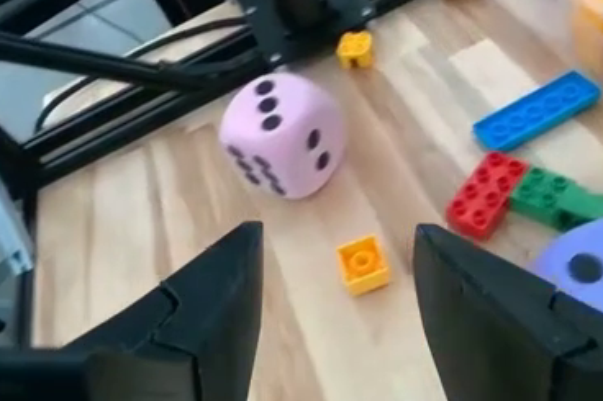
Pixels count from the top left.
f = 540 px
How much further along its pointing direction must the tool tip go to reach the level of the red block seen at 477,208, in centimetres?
About 24.3 centimetres.

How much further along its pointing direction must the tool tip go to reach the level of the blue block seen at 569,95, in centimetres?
About 31.3 centimetres.

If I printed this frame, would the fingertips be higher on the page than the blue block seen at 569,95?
No.

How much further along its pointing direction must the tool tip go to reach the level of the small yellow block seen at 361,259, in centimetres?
About 24.0 centimetres.

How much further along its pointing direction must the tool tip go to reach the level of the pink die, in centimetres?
About 30.1 centimetres.

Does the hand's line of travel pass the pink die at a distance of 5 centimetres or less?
No.

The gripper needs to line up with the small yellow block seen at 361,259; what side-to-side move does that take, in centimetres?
Right: 3.9 centimetres.

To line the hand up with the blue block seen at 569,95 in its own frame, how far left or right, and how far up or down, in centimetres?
Right: 20.7 centimetres / down: 4.9 centimetres.

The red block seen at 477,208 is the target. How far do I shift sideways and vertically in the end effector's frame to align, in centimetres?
Right: 12.0 centimetres / down: 11.3 centimetres.

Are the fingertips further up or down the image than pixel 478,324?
Up.

